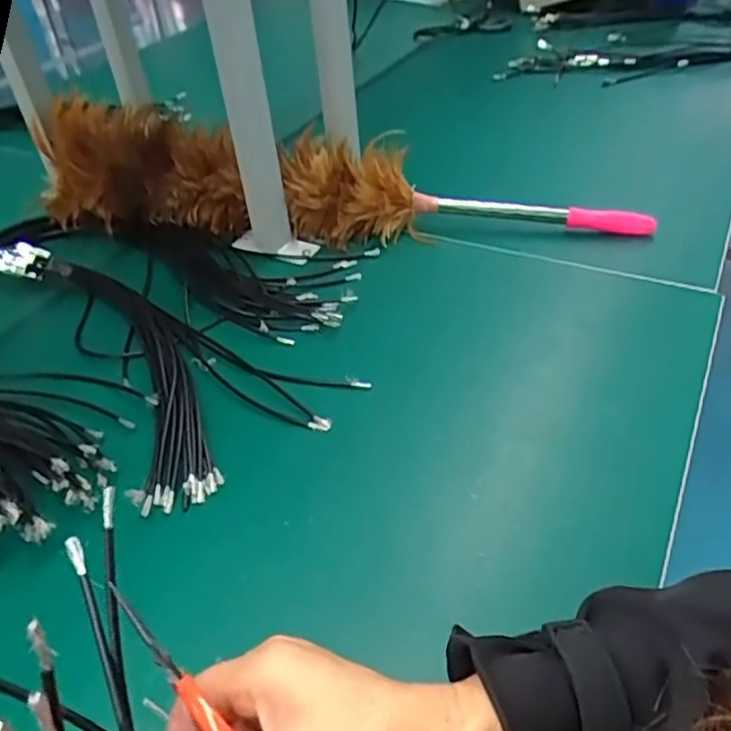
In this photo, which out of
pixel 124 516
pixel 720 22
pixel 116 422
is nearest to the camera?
pixel 124 516

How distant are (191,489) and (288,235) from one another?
351 mm

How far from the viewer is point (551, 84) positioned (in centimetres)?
116.8

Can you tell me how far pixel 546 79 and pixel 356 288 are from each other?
0.72m

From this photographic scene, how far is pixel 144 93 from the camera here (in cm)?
93.5

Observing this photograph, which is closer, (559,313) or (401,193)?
(559,313)

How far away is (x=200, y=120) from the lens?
1129mm

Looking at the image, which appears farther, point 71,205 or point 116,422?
point 71,205

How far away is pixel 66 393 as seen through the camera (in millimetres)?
574

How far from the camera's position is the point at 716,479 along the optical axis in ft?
5.28

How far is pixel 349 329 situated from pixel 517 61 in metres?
0.76

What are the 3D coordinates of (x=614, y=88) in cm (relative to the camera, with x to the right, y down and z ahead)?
(38.2, -42.6, 101.0)

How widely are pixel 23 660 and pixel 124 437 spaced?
0.556 ft

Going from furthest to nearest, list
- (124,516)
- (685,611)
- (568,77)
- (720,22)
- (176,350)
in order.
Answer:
(568,77) → (720,22) → (176,350) → (124,516) → (685,611)

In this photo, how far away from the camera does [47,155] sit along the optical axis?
803 millimetres

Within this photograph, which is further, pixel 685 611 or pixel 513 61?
pixel 513 61

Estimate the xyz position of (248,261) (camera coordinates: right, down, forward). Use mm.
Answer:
(-125, -112, 703)

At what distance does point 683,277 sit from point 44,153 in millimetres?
1439

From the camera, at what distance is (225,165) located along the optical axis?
0.74 meters

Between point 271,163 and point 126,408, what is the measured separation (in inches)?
12.11

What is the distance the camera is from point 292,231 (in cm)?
74.0

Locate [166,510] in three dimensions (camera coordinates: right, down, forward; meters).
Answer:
(-0.145, 0.106, 0.479)

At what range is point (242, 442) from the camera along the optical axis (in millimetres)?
522
